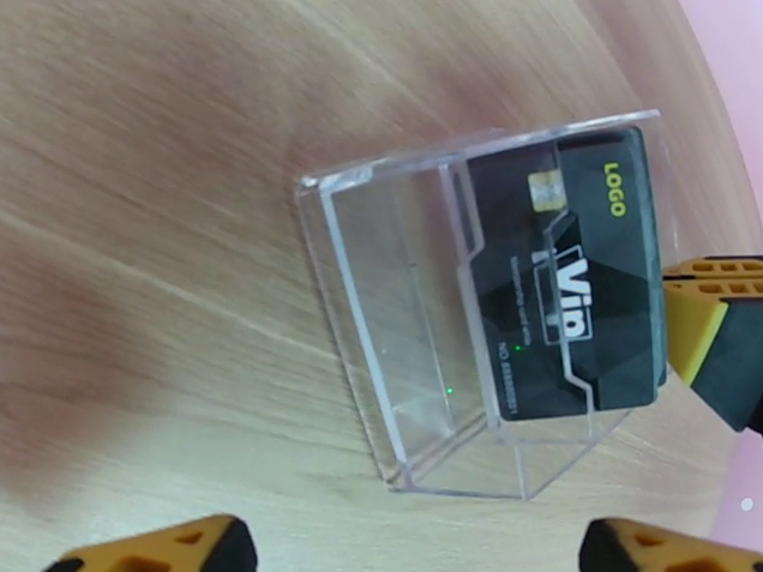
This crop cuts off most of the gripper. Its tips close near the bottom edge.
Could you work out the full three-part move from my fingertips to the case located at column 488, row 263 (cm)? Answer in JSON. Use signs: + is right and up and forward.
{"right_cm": 2.2, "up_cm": 2.4, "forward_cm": 8.1}
